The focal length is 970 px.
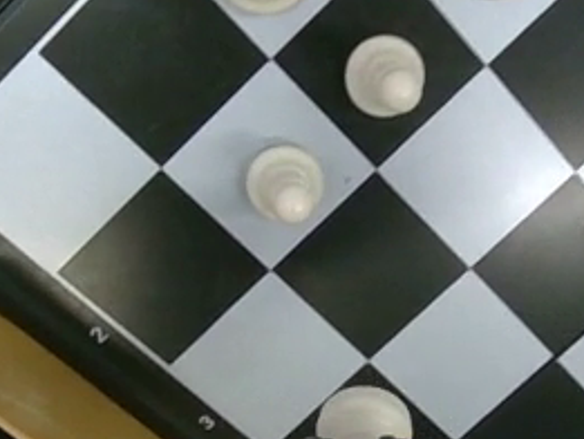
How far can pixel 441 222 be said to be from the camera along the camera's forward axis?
213mm

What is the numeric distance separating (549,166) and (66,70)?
0.102m

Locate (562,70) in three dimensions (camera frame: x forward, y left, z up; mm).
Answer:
(206, -58, 32)

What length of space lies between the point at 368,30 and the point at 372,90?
1.2cm

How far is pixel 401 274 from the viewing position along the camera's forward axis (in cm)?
21.6

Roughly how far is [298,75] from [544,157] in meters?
0.056

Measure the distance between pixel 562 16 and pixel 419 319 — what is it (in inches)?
2.85

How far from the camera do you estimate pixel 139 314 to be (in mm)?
214

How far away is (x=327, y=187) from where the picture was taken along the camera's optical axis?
0.688ft

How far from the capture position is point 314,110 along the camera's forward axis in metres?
0.205

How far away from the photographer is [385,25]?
201 mm

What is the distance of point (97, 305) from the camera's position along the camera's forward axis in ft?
0.700

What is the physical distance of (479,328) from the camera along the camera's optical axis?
0.221m

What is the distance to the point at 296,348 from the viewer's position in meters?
0.219

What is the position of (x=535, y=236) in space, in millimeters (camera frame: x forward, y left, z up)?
(216, -55, -4)

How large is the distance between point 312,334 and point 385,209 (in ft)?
0.108

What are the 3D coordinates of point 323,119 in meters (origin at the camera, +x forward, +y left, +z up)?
(0.205, -0.007, 0.020)
